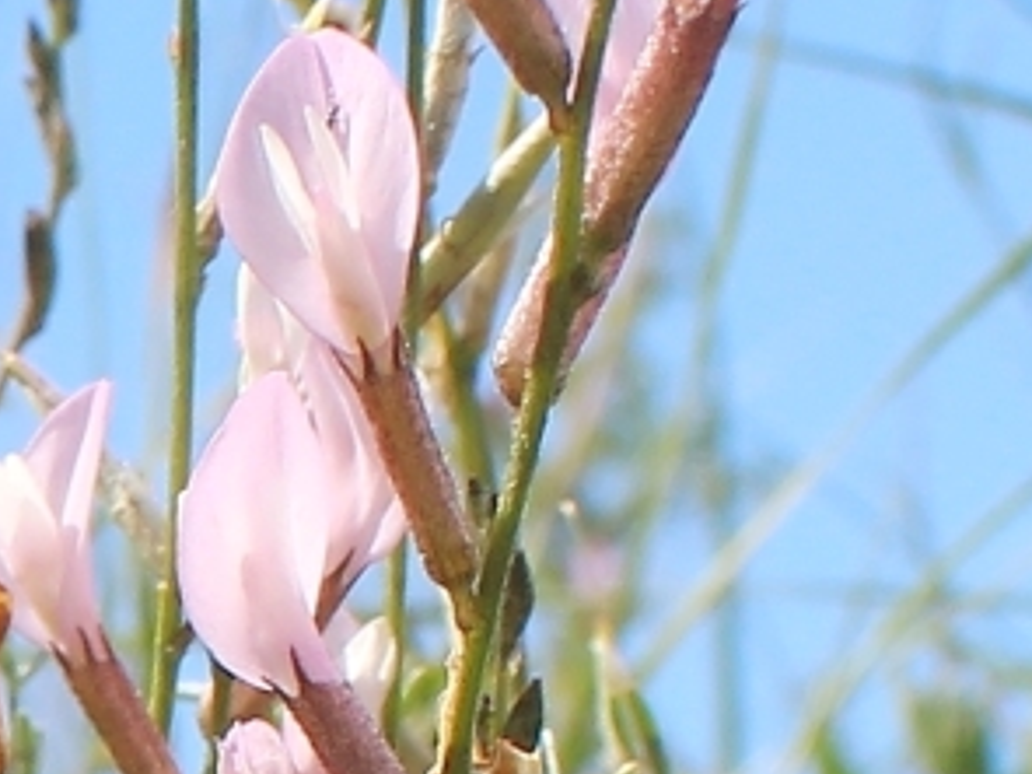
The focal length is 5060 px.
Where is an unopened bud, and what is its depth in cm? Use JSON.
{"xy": [648, 106], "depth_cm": 21.4}
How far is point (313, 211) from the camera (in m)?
0.219
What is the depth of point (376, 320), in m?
0.218
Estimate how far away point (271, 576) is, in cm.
22.4
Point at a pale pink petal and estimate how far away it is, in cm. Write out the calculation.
Position in the image: (323, 187)
Edges: (309, 29), (344, 351)
Span in pixels = sqrt((344 - 309)**2 + (351 - 29)**2) = 324 px
Actual span ~ 1.4 cm
Distance from the camera = focal length * actual span / span in pixels = 5060 * 1.4 / 324 = 21.9 cm
